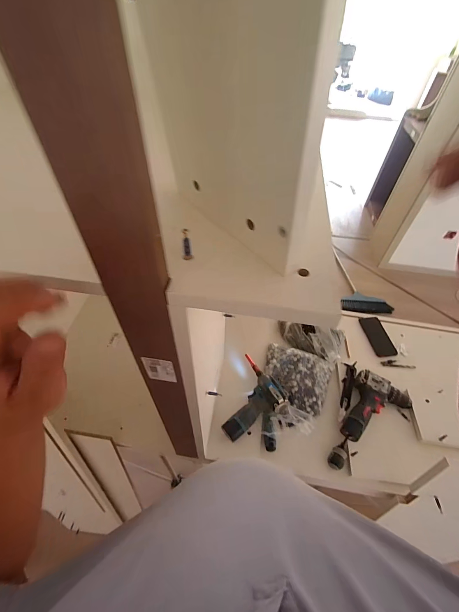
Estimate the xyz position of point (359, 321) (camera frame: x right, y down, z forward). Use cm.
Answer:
(47.9, 5.7, 106.1)

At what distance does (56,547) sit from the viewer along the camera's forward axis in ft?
3.773

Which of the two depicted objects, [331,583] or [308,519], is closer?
[331,583]

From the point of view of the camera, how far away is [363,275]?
221.5 centimetres

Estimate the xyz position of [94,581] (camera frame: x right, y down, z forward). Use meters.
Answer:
(-0.125, 0.256, 0.267)

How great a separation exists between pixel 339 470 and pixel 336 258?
6.280 ft

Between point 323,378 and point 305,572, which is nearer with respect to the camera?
point 305,572

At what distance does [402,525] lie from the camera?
27.54 inches

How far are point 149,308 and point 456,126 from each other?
2.369 metres

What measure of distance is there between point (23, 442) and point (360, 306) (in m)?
2.074

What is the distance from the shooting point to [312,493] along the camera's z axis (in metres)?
0.410

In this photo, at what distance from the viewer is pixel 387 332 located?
1079 millimetres

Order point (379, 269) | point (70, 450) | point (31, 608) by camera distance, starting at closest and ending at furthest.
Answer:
point (31, 608) → point (70, 450) → point (379, 269)

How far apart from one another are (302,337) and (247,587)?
0.780 meters

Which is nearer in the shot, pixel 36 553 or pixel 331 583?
pixel 331 583

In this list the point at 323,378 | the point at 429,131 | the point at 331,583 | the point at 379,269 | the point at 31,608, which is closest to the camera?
the point at 331,583

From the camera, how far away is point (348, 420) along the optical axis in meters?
0.790

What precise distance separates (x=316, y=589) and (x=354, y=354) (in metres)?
0.861

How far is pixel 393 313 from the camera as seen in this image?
204.7 cm

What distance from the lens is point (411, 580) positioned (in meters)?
0.246

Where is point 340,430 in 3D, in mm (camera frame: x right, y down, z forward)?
(307, 345, 797)

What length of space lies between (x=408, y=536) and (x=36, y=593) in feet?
2.570

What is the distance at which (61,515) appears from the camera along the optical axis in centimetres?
113.1
